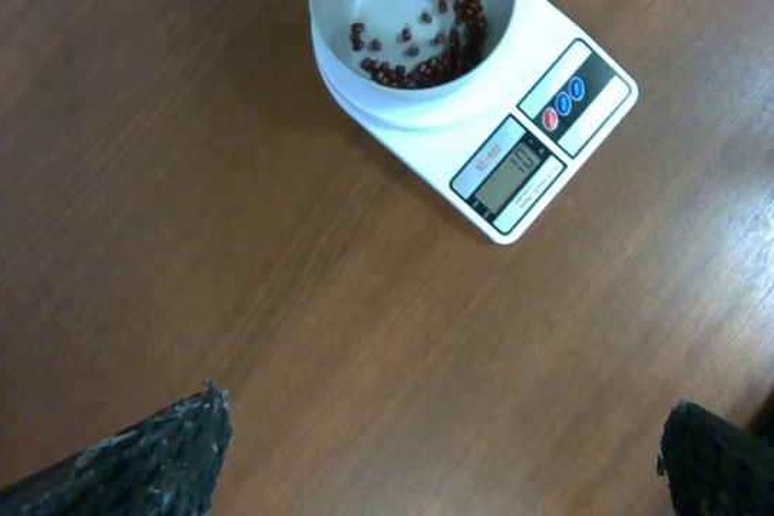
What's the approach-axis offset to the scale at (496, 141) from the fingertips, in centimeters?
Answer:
25.9 centimeters
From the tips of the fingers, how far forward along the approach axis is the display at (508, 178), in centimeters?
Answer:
25.0 centimeters
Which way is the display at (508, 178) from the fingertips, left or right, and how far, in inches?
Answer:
1.5 inches right
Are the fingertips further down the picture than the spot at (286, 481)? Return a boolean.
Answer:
false
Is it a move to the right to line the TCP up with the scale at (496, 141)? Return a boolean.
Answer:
true
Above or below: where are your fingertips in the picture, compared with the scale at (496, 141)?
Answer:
below
